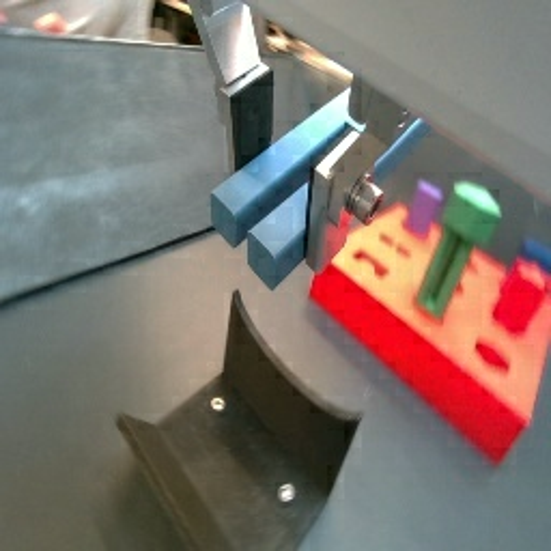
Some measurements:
1. what depth is pixel (175, 511) at
Looks like 19.2 cm.
2. Quick one: depth of pixel (248, 358)?
27.5 cm.
3. does pixel (87, 442) sit closer to the lens than pixel (416, 41) does
Reply YES or NO.
NO
